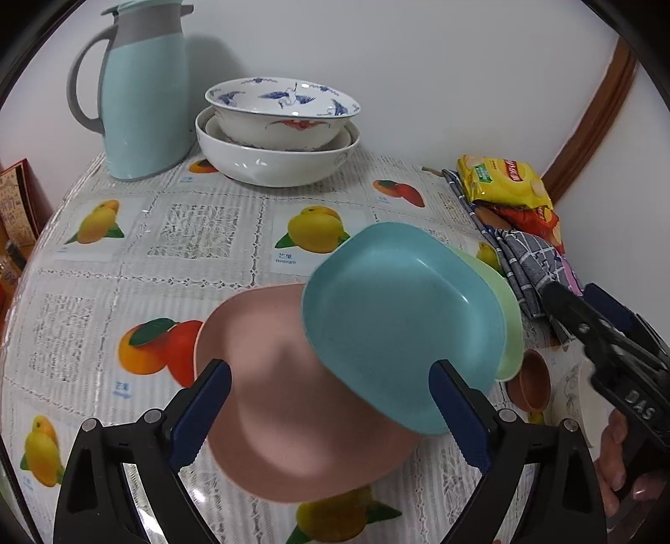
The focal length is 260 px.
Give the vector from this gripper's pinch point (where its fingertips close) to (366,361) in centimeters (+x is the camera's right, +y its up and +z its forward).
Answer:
(2.3, -0.9, 2.7)

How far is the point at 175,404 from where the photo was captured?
0.07 metres

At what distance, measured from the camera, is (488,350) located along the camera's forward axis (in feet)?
0.53

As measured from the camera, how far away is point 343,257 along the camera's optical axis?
177mm

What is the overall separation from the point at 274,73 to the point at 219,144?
0.20 m

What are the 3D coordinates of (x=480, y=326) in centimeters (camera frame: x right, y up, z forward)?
(11.7, -2.7, 17.6)

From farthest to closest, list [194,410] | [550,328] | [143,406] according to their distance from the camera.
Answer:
[550,328]
[143,406]
[194,410]

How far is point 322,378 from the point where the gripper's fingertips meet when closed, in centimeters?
4.9

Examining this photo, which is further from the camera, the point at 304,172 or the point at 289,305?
the point at 304,172

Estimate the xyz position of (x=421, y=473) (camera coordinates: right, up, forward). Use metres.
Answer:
(0.070, -0.141, 0.154)

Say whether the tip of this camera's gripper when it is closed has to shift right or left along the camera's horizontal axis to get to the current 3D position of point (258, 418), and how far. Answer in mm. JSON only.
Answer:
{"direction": "left", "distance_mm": 47}

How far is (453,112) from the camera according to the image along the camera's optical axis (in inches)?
13.60

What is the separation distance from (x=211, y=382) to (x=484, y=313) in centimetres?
19.2

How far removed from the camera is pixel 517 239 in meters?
0.30

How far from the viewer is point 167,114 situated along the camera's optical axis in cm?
19.9

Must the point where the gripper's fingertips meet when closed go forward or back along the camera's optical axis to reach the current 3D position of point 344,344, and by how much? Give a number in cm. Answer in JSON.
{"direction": "forward", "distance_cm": 2.8}

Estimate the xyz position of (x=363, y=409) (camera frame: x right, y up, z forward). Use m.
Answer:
(0.023, -0.082, 0.165)

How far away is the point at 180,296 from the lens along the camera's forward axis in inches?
7.03

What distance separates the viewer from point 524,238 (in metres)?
0.31

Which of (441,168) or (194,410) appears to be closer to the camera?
(194,410)

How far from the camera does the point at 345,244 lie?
0.575ft

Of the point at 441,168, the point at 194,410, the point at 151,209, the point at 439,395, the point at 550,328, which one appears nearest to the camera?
the point at 194,410

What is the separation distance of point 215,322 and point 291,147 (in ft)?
0.60

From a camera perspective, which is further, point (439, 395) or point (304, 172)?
point (304, 172)

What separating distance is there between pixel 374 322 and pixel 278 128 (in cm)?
18.9

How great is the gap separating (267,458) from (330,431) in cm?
4.6

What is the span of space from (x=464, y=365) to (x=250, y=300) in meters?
0.16
